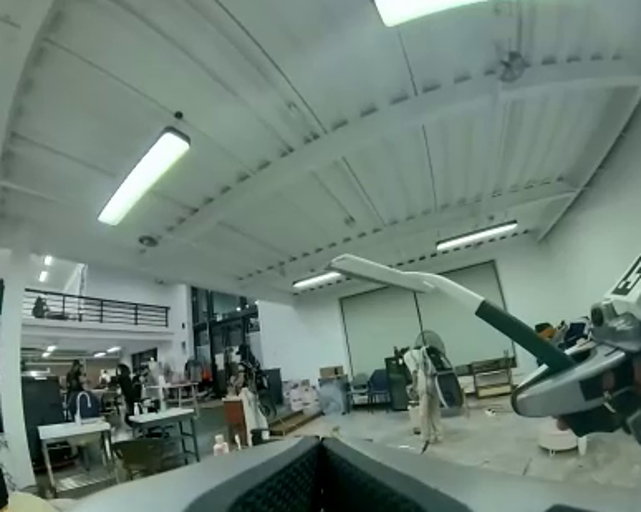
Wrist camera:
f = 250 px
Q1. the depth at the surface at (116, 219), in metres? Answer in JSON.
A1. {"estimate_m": 1.836}

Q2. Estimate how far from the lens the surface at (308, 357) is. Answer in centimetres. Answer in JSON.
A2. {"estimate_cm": 507.1}

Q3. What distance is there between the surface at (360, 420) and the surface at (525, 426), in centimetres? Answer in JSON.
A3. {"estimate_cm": 269.2}

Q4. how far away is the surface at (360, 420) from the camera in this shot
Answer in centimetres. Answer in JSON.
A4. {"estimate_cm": 375.1}

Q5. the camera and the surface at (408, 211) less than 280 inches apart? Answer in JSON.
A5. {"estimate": true}

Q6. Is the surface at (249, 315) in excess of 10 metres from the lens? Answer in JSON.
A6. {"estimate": false}

